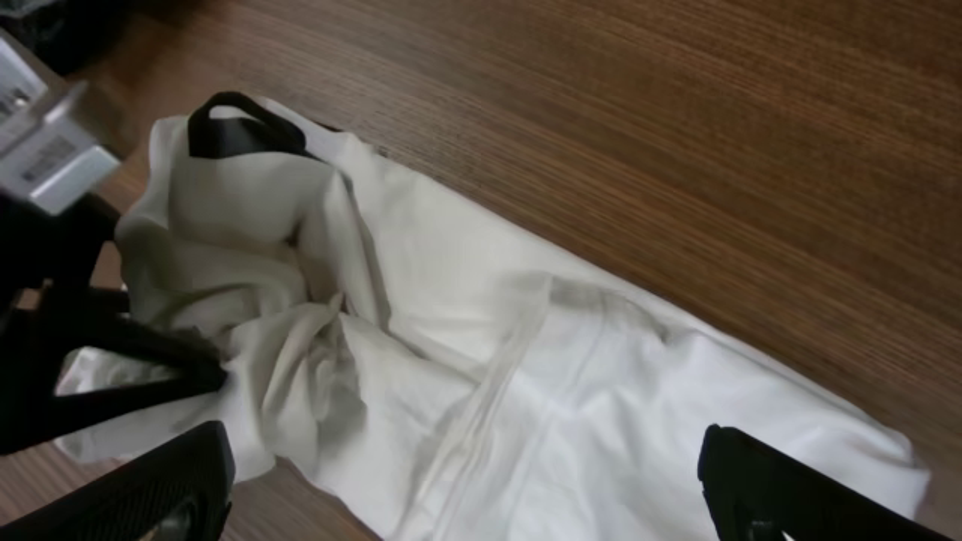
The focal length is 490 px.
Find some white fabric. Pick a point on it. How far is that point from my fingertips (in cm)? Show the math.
Where the fingertips would meet: pixel (475, 447), depth ≈ 9.5 cm
White fabric: pixel (496, 404), depth ≈ 23.3 cm
Ahead = object depth − fingertip depth = 23.3 − 9.5 = 13.8 cm
Right of the fingertips ≈ 1.0 cm
Down from the fingertips ≈ 3.0 cm
Total distance = √(ahead² + right² + down²) = √(13.8² + 1.0² + 3.0²) = 14.2 cm
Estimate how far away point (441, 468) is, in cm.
23.6
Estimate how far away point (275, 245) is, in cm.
25.4
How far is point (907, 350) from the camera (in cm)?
20.7
